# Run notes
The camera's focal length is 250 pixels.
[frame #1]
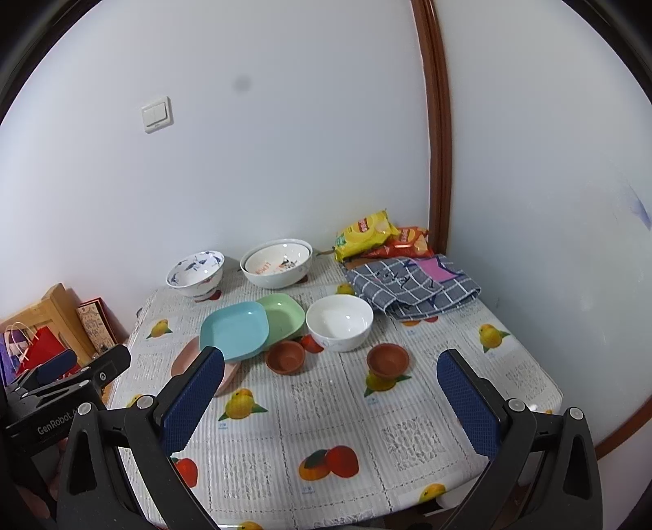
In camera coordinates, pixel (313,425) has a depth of 334 millimeters.
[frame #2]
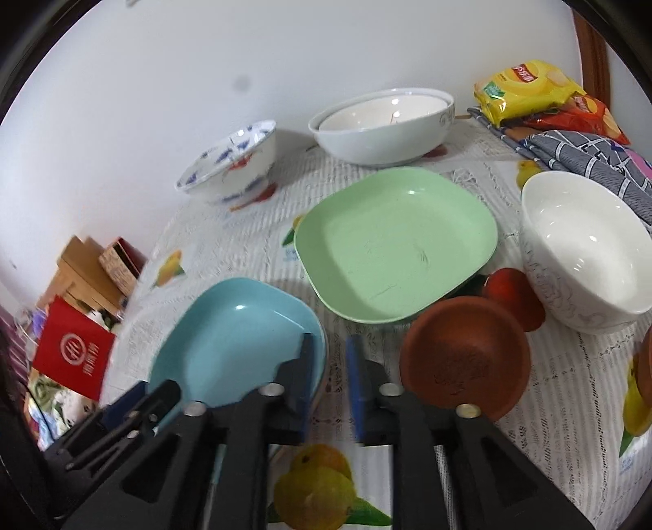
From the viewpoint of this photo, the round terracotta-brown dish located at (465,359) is 122 millimeters away.
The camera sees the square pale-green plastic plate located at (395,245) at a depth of 204 millimeters.
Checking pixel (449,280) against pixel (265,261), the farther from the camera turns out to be pixel (265,261).
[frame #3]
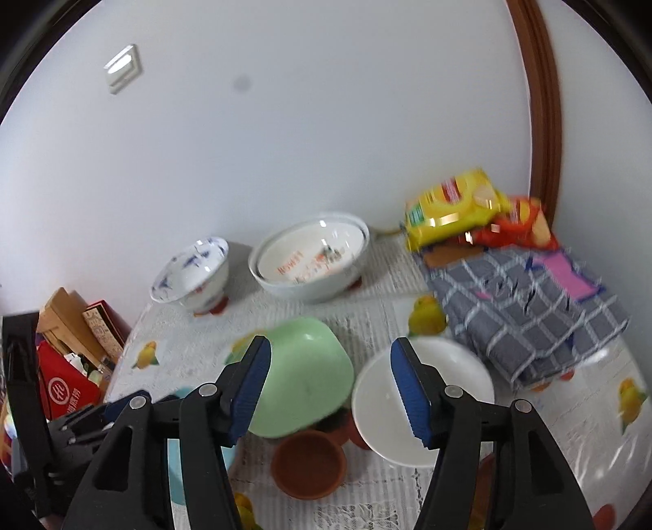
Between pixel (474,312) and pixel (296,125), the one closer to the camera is pixel (474,312).
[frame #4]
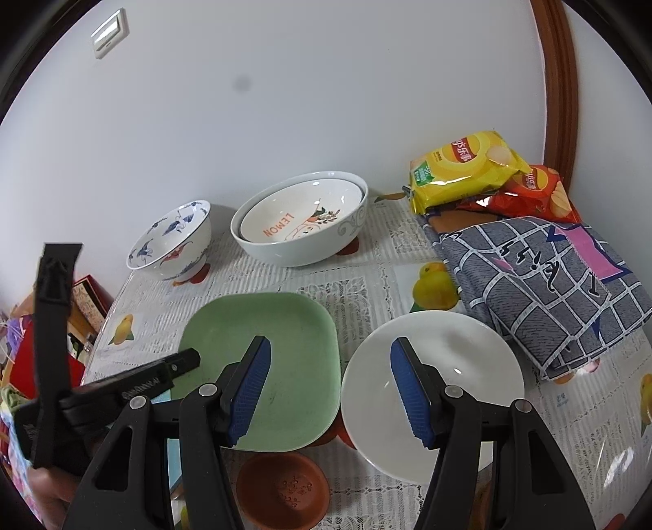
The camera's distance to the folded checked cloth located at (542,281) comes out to 194 millimeters.
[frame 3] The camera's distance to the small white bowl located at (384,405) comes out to 217 millimeters.
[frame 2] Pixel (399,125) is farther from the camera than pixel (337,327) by 29 millimeters.
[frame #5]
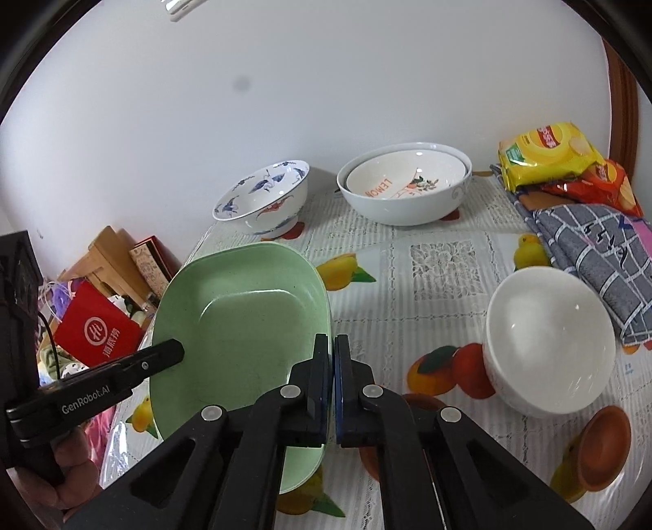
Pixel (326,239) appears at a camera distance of 362 millimeters.
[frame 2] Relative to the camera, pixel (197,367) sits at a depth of 185 millimeters.
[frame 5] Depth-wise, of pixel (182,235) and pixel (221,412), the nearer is pixel (221,412).
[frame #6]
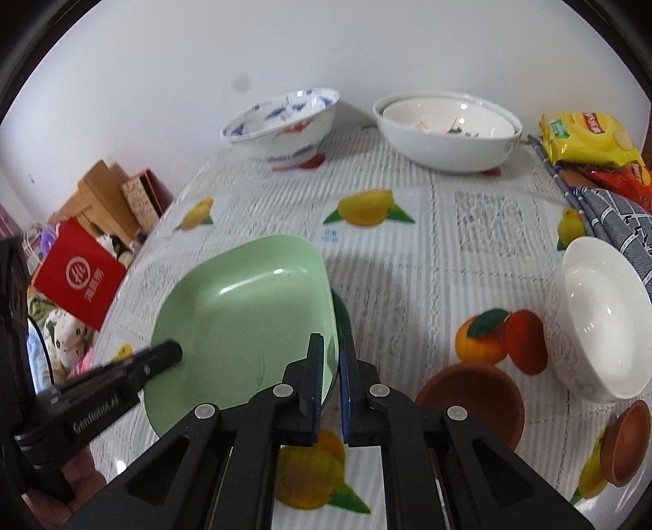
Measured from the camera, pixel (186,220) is 324 millimeters away.
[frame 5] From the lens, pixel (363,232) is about 350 millimeters away.
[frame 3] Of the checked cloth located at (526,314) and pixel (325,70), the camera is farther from pixel (325,70).
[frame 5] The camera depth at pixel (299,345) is 148 millimeters.
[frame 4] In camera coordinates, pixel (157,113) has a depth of 291 millimeters.
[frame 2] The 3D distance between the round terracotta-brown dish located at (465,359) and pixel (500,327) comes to 27 millimeters.
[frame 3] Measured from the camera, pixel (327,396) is 261 millimeters away.
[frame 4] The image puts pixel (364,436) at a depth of 128 millimeters.
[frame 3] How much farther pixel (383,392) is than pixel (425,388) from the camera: 148 millimeters.
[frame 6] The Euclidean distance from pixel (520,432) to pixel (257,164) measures 450 millimeters.
